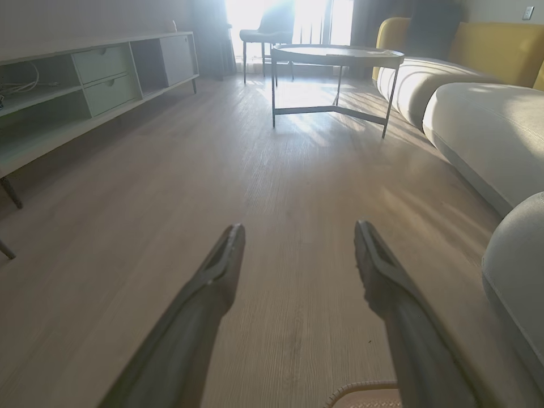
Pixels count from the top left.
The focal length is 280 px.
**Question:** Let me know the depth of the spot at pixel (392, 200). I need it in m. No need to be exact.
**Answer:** 1.08 m

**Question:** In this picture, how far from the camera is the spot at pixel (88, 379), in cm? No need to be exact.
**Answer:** 60 cm

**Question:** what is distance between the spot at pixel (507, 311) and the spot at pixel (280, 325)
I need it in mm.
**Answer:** 503 mm

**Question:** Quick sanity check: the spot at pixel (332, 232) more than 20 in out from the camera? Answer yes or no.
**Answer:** yes

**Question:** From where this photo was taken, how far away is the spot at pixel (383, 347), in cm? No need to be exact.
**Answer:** 59 cm

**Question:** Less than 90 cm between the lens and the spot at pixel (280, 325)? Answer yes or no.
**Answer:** yes

